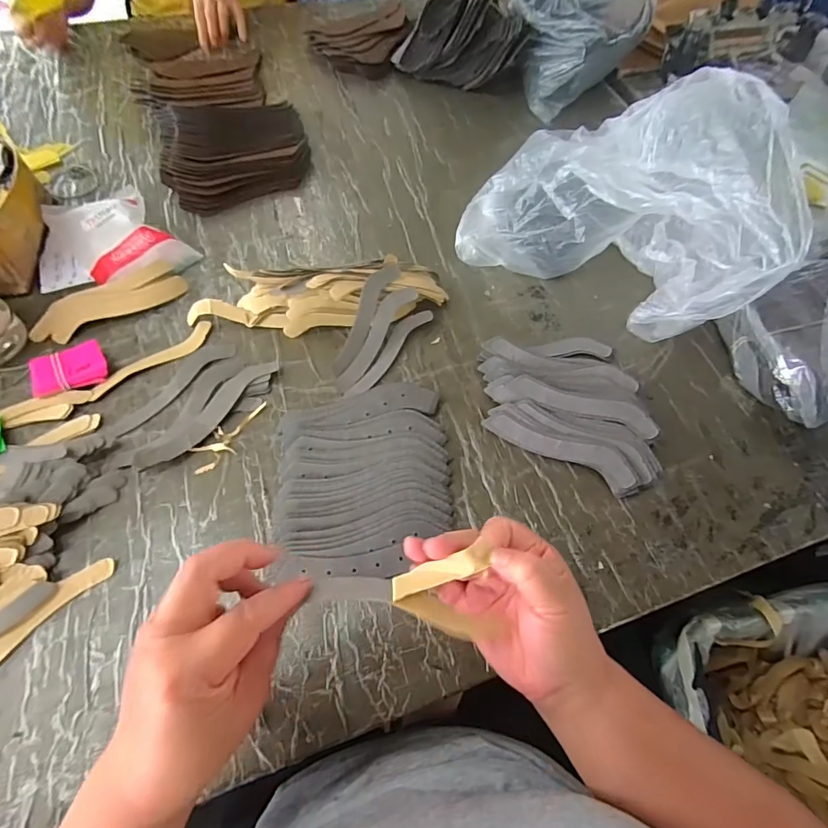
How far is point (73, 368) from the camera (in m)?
0.491
